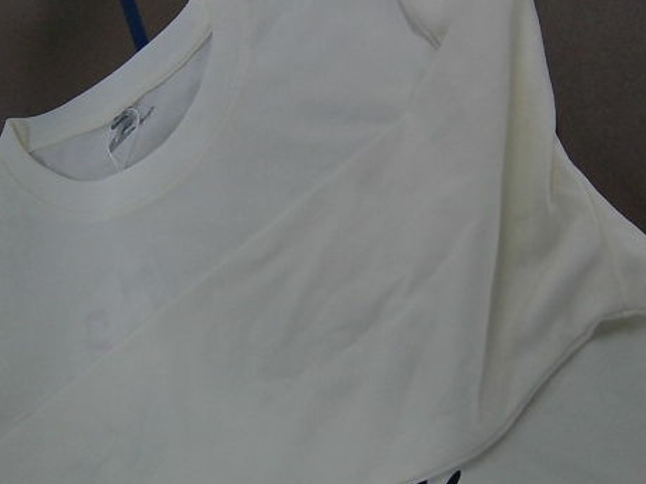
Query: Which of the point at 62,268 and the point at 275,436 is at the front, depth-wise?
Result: The point at 275,436
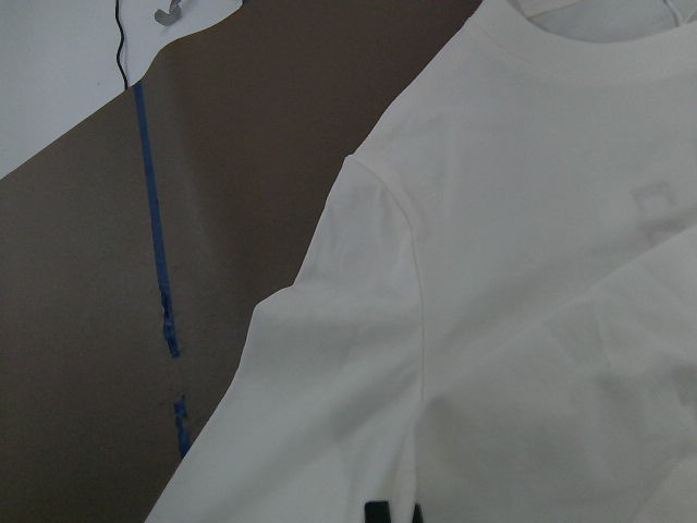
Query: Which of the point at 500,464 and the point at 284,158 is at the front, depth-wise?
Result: The point at 500,464
